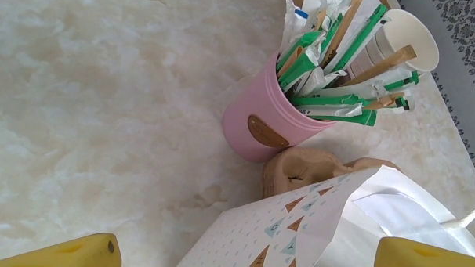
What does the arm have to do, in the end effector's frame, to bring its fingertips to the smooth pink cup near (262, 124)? Right 0.016 metres; down 0.069 metres; forward 0.257 metres.
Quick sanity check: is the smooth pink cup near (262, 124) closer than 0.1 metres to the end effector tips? No.
